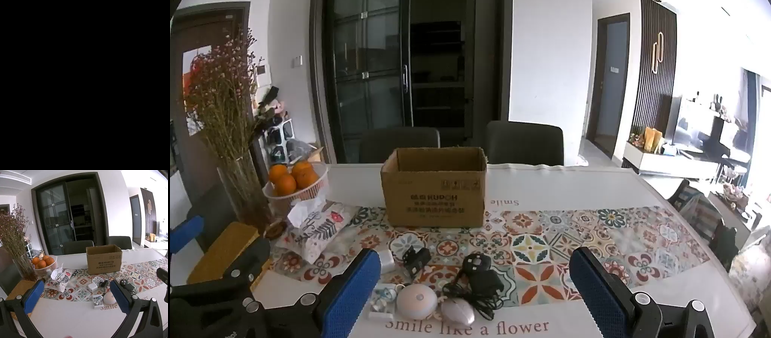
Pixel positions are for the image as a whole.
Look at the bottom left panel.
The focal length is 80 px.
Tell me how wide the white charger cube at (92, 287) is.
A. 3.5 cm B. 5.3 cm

B

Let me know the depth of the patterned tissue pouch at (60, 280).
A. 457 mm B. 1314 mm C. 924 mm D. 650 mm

A

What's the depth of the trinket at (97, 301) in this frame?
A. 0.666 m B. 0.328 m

B

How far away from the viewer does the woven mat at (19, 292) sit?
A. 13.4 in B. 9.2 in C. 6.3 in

A

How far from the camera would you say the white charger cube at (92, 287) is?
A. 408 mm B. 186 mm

A

